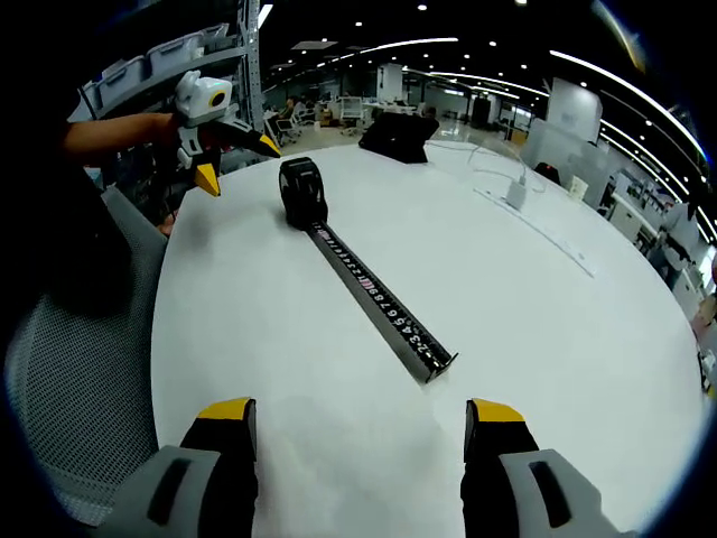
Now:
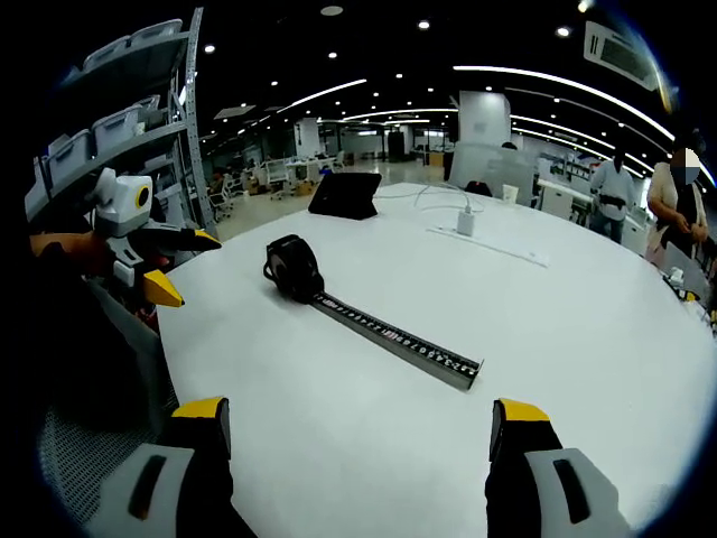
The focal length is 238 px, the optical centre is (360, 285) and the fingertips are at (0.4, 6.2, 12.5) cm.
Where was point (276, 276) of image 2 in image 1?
[284, 196]
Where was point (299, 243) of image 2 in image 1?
[307, 166]
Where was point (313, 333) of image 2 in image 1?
[294, 260]
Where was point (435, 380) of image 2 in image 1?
[394, 357]
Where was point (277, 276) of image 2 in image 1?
[284, 196]
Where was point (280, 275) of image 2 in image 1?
[286, 196]
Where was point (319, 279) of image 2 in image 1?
[323, 208]
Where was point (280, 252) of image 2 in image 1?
[287, 172]
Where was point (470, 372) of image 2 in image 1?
[435, 363]
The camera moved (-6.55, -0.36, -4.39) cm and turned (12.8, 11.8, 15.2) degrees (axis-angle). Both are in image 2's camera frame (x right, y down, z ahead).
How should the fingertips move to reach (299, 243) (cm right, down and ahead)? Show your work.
Same point in image 1: (307, 166)
Lens distortion: too large to triangulate
Depth by eye ≈ 30.6 cm
Right of the camera ≈ -8.1 cm
Down from the camera ≈ -5.6 cm
From the fingertips = (right, down, depth) - fingertips = (-8.1, -5.6, 30.6) - (0.4, 6.2, 12.5) = (-8.5, -11.8, 18.1) cm
Would closing now pinch that exact spot? no
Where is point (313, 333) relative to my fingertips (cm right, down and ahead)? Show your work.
Same point in image 1: (294, 260)
Lens distortion: small
Without the rotation = (294, 260) rotated by (-12.8, -11.8, -15.2) degrees = (239, 340)
Parallax in x = 239 - 313 = -74 px
Pixels from centre = 239 - 360 = -121 px
Depth = (focal length × move right - pixels from centre × move ahead) / parallax = (238 × (-6.55) - (-121) × (-4.39)) / (-74) = (-1558.9 - 531.19) / (-74) = -2090.09 / (-74) = 28.2 cm
Right of the camera ≈ -5.8 cm
Down from the camera ≈ 5.8 cm
From the fingertips = (right, down, depth) - fingertips = (-5.8, 5.8, 28.2) - (0.4, 6.2, 12.5) = (-6.2, -0.4, 15.7) cm
Would closing now pinch that exact spot? no
